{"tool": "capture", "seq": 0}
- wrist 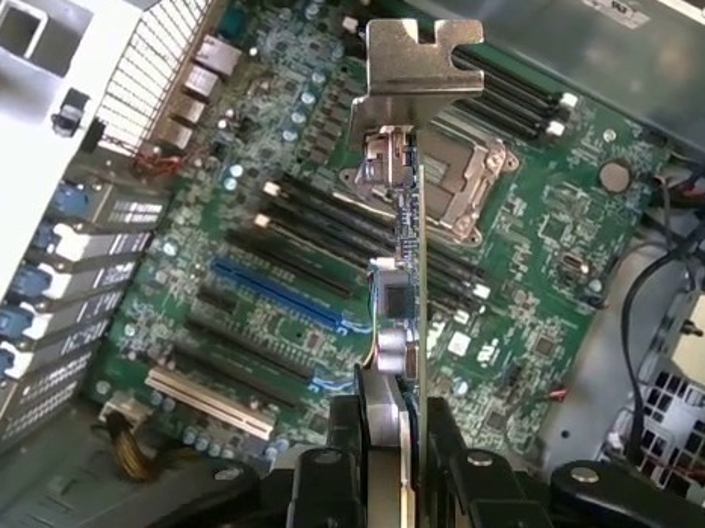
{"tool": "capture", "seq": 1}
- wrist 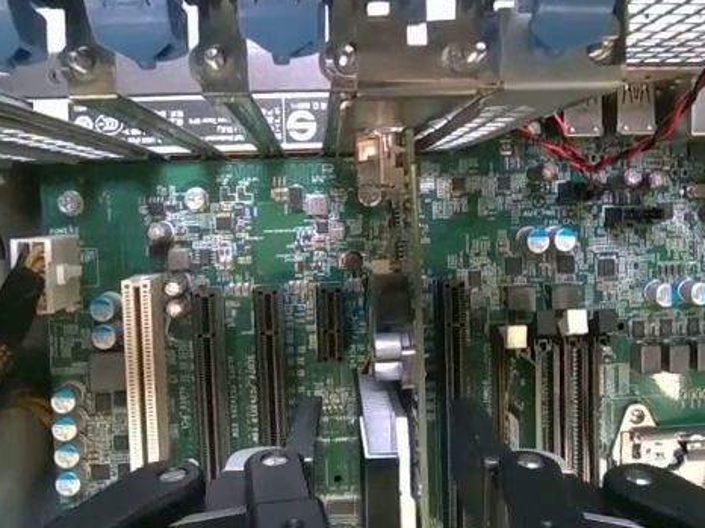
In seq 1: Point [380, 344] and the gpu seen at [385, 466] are 1in apart.
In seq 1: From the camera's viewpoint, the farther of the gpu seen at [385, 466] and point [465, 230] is point [465, 230].
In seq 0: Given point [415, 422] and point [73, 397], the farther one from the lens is point [73, 397].
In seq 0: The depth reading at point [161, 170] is 14in.
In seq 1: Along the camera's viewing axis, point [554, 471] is 5in out.
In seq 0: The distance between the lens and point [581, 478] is 4in.
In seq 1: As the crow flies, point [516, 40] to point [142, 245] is 6in.
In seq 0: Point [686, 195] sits 16in from the camera.
